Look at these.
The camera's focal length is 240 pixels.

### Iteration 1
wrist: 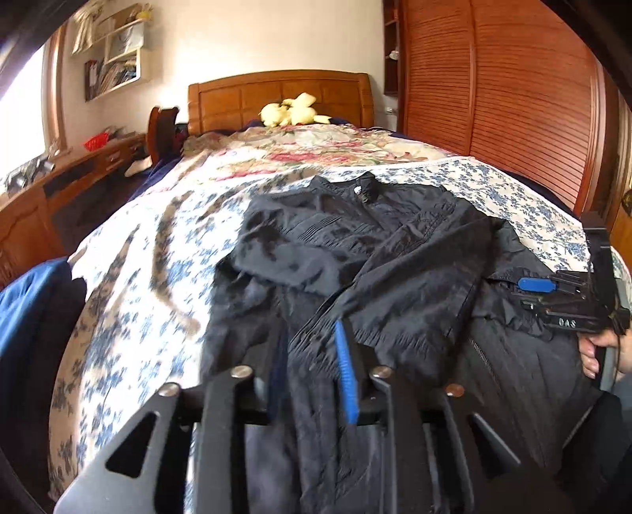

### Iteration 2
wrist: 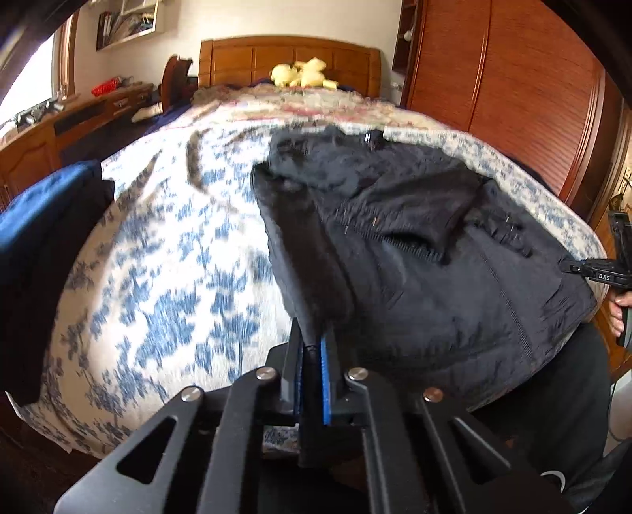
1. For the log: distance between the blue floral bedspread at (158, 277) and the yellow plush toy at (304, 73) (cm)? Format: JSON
{"value_cm": 178.2}
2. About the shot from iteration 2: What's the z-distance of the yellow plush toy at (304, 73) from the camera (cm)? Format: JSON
{"value_cm": 134.0}
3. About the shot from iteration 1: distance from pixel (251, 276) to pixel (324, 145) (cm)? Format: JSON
{"value_cm": 107.4}
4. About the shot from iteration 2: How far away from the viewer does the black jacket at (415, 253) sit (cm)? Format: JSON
{"value_cm": 22.2}
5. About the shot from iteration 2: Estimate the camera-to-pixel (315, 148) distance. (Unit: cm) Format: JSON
{"value_cm": 43.8}
